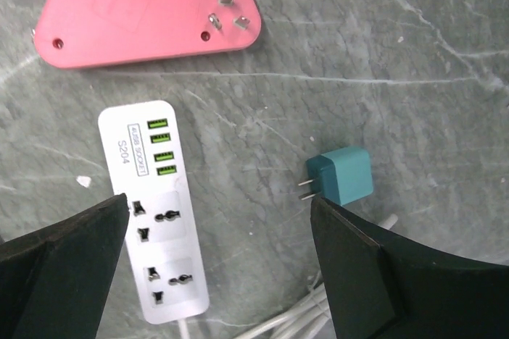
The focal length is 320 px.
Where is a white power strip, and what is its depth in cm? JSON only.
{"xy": [139, 134], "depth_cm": 20.5}
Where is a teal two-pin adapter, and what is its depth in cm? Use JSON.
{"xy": [340, 181], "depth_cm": 24.7}
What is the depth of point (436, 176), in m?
0.299
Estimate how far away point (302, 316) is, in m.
0.309
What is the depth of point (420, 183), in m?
0.297
